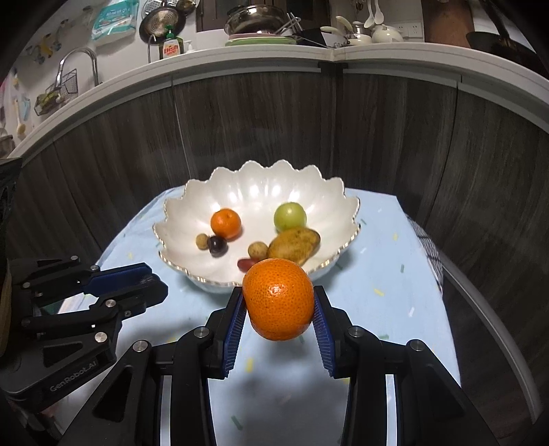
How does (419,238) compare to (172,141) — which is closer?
(419,238)

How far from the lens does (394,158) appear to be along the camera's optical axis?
0.39 metres

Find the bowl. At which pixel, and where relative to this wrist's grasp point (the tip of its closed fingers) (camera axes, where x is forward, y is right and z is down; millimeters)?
(254, 185), offset (256, -45, -131)

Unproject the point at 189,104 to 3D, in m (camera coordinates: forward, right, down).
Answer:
(0.410, -0.214, -0.320)

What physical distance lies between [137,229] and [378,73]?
0.61m

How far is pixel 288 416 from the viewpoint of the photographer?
13.7cm

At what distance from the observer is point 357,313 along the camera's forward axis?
21.4 cm

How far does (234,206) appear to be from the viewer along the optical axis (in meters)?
0.38

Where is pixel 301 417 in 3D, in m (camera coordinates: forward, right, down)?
(0.135, 0.021, 0.160)

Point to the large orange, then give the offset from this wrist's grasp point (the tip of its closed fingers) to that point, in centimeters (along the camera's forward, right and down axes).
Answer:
(278,299), offset (-3.6, -0.1, -0.8)

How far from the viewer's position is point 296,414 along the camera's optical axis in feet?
0.45

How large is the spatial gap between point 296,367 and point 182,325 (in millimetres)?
137

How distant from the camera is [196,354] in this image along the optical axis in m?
0.06

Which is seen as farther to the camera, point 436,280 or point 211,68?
point 211,68

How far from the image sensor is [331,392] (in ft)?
0.49

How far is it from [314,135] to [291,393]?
2.026 ft

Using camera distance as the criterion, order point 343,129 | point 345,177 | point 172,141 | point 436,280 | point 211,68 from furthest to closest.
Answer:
point 345,177 > point 343,129 > point 172,141 > point 211,68 > point 436,280

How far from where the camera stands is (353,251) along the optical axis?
289 mm

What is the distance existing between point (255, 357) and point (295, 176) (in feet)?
0.98
